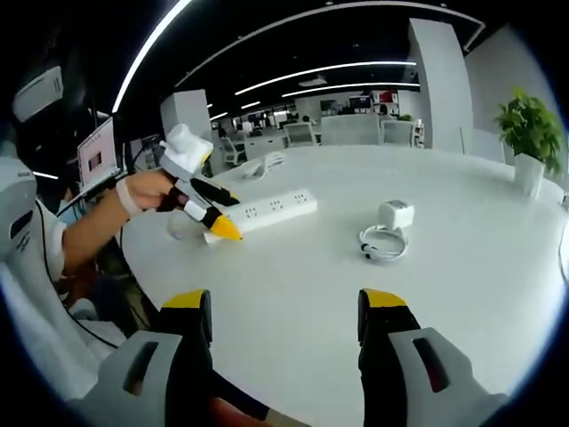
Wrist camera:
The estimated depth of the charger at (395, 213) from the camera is 0.222 m.
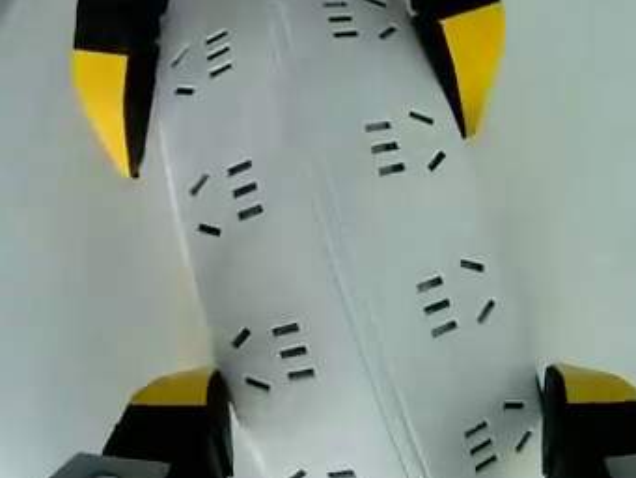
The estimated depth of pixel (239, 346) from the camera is 0.110 m.
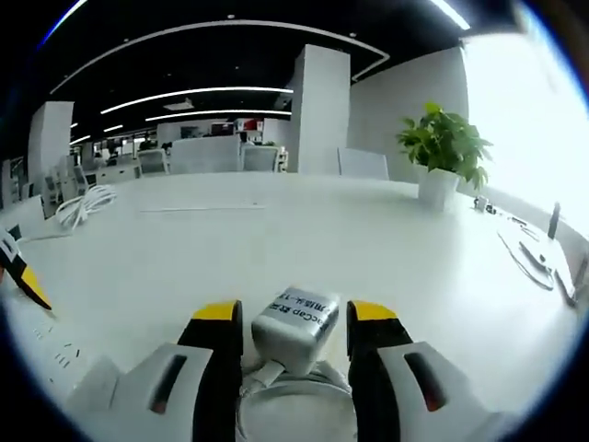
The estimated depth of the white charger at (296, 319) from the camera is 0.087 m.
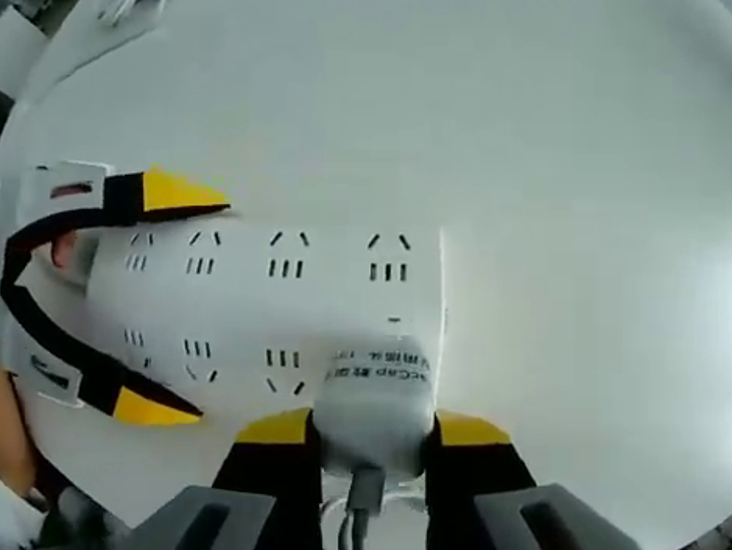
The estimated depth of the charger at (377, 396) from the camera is 0.093 m.
